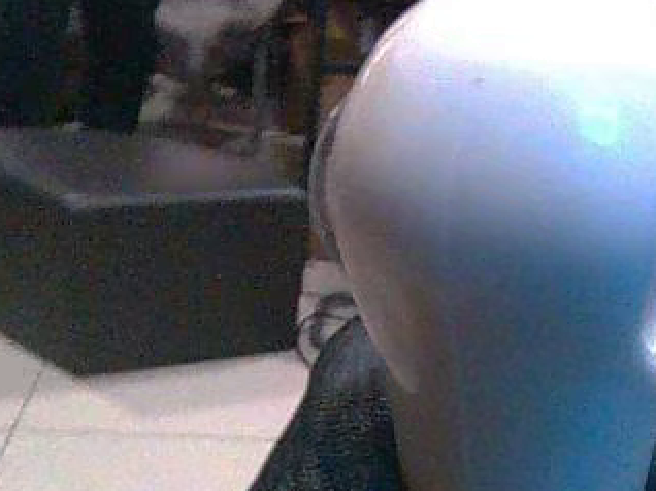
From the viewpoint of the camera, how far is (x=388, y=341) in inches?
2.26

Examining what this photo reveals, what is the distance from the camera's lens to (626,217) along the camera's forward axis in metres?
0.056

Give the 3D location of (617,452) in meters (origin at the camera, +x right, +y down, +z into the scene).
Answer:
(0.020, 0.014, 0.055)

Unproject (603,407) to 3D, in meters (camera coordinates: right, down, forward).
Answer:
(0.018, 0.011, 0.054)

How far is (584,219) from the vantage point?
5.6 centimetres

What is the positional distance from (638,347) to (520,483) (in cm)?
1.2

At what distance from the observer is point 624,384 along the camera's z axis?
5.4cm

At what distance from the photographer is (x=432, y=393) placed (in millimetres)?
56

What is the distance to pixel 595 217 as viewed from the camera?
0.056 m

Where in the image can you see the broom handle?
[525,312]

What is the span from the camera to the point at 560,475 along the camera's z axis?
0.055 metres

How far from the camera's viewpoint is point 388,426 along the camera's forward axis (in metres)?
0.065
